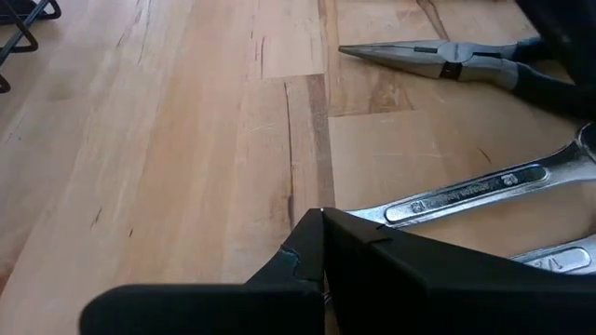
**Question:** Is the silver wrench seen at <568, 167> less than 20 cm away from the gripper tips or not?
**Answer:** yes

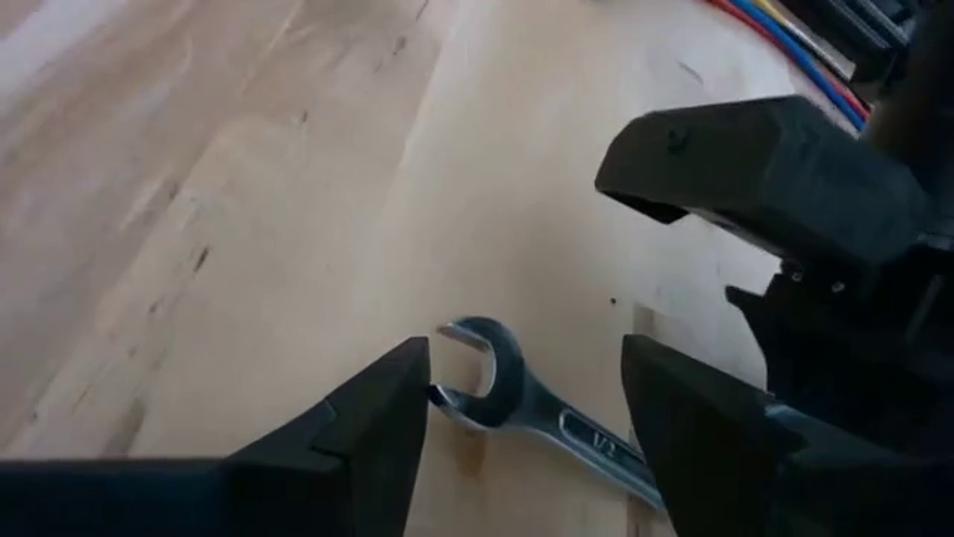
**Question:** Is the open-end wrench less than 3 cm away from the gripper tips or not?
**Answer:** yes

